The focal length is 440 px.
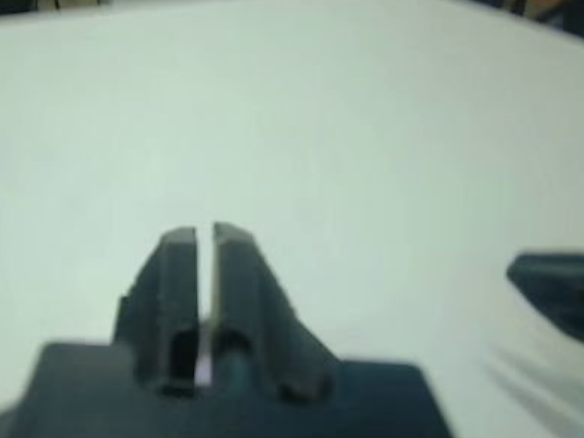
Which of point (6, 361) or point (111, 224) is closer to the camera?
point (6, 361)

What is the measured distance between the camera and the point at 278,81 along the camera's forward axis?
1.415 feet

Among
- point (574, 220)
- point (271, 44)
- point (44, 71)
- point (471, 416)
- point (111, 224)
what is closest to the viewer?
point (471, 416)

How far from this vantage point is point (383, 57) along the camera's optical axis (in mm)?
517

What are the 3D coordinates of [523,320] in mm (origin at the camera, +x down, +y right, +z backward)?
(49, 108, -230)

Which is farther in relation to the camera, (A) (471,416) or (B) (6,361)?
(A) (471,416)

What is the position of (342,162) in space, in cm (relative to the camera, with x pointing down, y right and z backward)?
(-3.9, 3.4, -32.7)

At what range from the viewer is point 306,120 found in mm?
375

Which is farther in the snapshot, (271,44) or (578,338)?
(271,44)

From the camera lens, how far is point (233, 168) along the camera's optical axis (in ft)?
0.988

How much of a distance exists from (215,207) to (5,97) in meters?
0.226

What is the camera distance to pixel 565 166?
366 mm

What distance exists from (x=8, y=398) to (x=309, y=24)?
1.828ft

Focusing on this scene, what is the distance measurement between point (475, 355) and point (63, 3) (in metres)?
2.767

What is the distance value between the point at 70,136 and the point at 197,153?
0.311 ft

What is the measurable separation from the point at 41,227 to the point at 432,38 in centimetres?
52.5

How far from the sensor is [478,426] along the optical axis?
177mm

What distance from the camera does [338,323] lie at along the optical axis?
20.6 cm

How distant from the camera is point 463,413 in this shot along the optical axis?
0.181 metres

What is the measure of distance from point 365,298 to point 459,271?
0.059 m

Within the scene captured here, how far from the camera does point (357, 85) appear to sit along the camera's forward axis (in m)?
0.446

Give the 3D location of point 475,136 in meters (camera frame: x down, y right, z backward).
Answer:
(-0.062, 0.140, -0.389)

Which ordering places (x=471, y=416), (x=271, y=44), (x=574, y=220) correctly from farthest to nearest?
(x=271, y=44) → (x=574, y=220) → (x=471, y=416)
